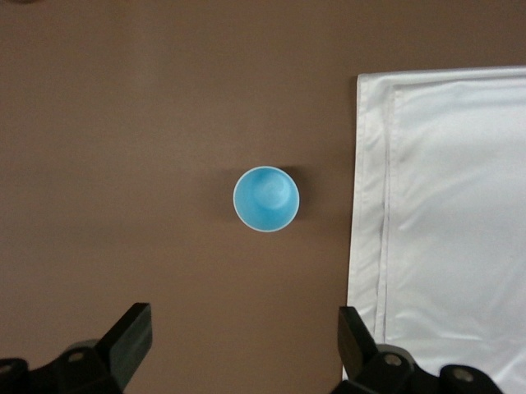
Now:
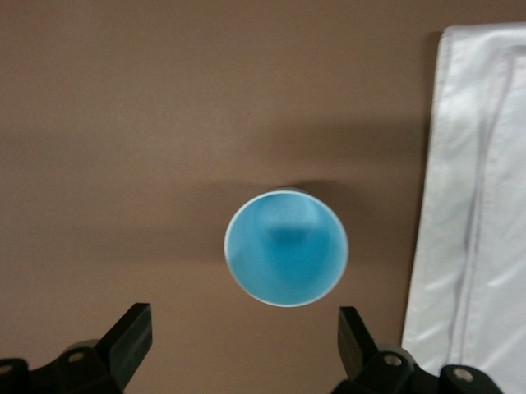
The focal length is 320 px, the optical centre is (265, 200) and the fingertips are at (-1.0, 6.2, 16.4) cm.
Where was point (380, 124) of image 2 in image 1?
[325, 130]
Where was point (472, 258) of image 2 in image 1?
[387, 212]
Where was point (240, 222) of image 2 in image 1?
[241, 188]
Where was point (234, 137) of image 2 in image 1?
[238, 140]
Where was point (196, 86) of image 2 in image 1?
[214, 111]
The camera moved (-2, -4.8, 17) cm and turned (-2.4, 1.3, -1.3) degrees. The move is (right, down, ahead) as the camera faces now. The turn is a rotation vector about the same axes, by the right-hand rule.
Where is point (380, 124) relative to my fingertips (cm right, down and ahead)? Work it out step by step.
Same point in image 1: (325, 130)
Lens distortion: small
With the camera's turn undone = (325, 130) rotated by (2.4, -1.3, 1.3) degrees = (320, 117)
Parallax in x = 320 - 380 = -60 px
Pixels from centre = 320 - 265 = 55 px
Depth = (focal length × move right - pixels from centre × move ahead) / parallax = (320 × (-2) - 55 × 17) / (-60) = (-640 - 935) / (-60) = -1575 / (-60) = 26.2 cm
Right of the camera = (x - centre x) × depth / focal length = (380 - 265) × 26.2 / 320 = 9.4 cm
Down from the camera = (y - centre y) × depth / focal length = (124 - 200) × 26.2 / 320 = -6.2 cm
Offset = (right, down, depth) - fingertips = (9.4, -6.2, 26.2) - (-1.0, 6.2, 16.4) = (10.4, -12.4, 9.8) cm
Between the fingers? no
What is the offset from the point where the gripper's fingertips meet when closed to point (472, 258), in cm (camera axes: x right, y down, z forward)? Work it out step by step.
Same point in image 1: (387, 212)
Lens distortion: small
With the camera's turn undone = (387, 212) rotated by (2.4, -1.3, 1.3) degrees = (379, 201)
Parallax in x = 379 - 472 = -93 px
Pixels from centre = 379 - 265 = 114 px
Depth = (focal length × move right - pixels from centre × move ahead) / parallax = (320 × (-2) - 114 × 17) / (-93) = (-640 - 1938) / (-93) = -2578 / (-93) = 27.7 cm
Right of the camera ≈ 18.2 cm
Down from the camera ≈ 5.1 cm
Offset = (right, down, depth) - fingertips = (18.2, 5.1, 27.7) - (-1.0, 6.2, 16.4) = (19.2, -1.1, 11.3) cm
Between the fingers? no
